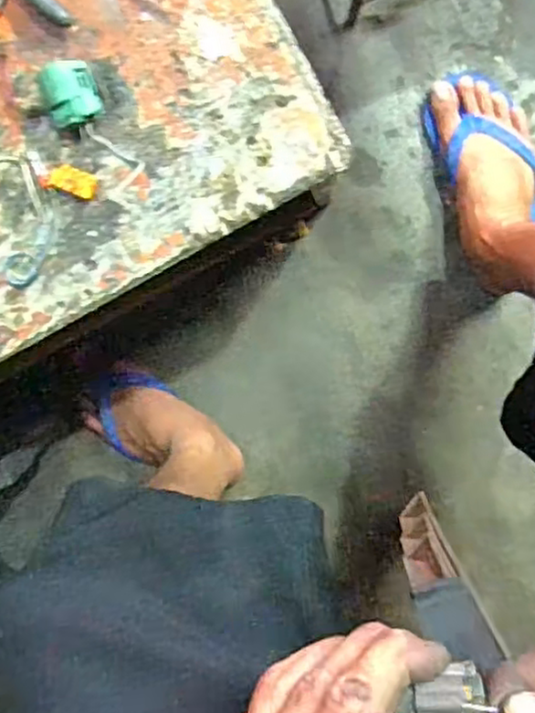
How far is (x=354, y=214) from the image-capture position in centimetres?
82.7

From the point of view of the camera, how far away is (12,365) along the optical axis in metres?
0.74

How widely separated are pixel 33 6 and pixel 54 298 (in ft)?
0.49

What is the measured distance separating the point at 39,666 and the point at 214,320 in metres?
0.49

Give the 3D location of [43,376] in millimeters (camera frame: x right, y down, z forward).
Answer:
(-250, 21, 776)

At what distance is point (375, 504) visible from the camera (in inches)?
35.33

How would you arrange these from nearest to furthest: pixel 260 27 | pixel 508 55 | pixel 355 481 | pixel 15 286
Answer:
1. pixel 260 27
2. pixel 15 286
3. pixel 508 55
4. pixel 355 481

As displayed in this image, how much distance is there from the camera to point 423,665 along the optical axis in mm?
260

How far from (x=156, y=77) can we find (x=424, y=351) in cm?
59.4

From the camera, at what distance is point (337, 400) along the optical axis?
887mm

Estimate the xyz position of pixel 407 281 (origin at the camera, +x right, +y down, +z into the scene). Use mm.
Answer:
(172, -93, 848)

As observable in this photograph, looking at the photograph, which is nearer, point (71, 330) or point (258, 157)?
point (258, 157)

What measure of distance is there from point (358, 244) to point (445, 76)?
0.717 feet

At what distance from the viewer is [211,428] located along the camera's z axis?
80.9 cm

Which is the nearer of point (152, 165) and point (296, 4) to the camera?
point (152, 165)

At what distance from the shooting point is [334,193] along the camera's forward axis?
2.678 ft

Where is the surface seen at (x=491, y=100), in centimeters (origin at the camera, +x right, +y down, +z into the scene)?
(25.3, -28.9, 76.5)

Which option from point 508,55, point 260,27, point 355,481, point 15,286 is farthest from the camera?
point 355,481

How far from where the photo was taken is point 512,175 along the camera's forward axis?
0.74 metres

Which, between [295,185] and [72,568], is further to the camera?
[72,568]

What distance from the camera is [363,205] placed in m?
0.82

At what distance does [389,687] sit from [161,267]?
8.76 inches

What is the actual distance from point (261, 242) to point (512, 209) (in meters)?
0.29
